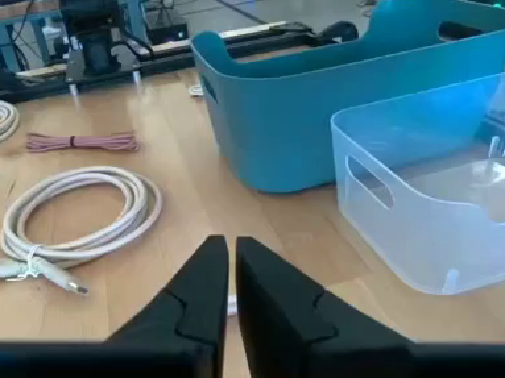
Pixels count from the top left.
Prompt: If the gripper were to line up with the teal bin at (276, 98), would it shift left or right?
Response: Right

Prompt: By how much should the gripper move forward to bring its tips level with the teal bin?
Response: 245 mm

